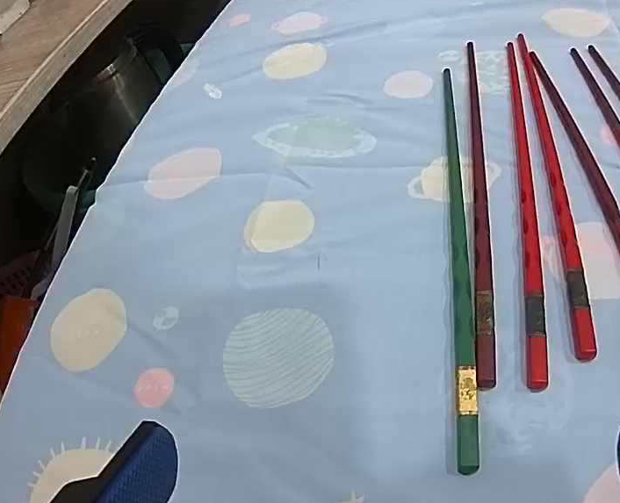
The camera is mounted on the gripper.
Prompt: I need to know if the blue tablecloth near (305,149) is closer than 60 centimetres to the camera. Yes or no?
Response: Yes.

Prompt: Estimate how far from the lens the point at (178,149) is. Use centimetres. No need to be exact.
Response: That's 33 centimetres.

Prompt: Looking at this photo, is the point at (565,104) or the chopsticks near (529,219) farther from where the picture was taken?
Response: The farther one is the point at (565,104).

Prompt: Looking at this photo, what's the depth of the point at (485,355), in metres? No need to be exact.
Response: The point at (485,355) sits about 0.19 metres away.

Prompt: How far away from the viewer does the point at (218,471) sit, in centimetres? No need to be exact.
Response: The camera is 19 centimetres from the point at (218,471).

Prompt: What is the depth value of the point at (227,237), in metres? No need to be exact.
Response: Estimated at 0.27 metres.

